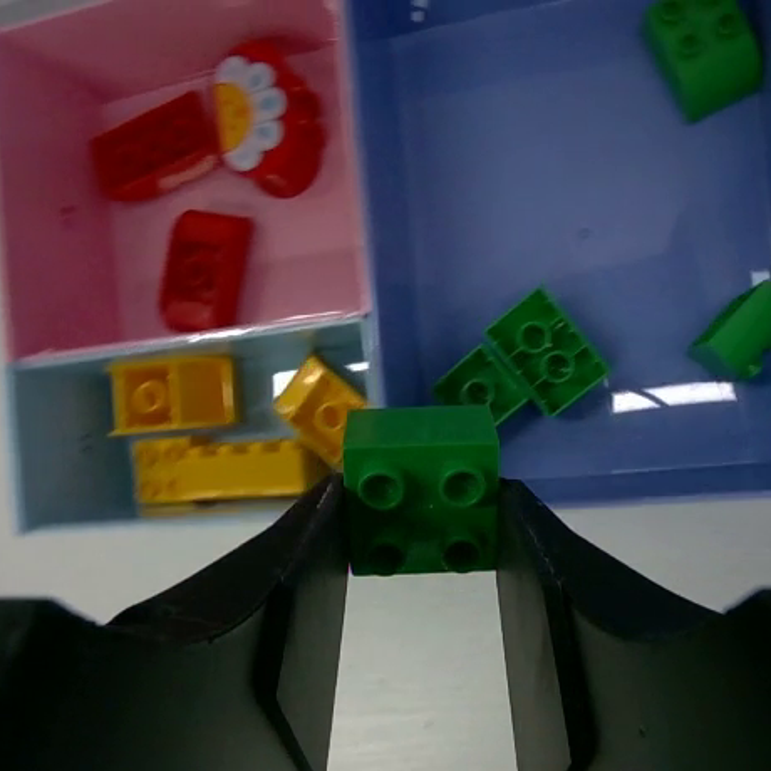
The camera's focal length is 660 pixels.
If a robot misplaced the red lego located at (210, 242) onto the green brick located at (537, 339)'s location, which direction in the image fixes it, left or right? left
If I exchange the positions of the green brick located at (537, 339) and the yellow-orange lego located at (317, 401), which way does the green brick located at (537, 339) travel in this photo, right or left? left
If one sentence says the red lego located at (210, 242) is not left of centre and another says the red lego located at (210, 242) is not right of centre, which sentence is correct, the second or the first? the second
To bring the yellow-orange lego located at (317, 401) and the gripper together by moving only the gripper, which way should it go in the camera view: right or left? left
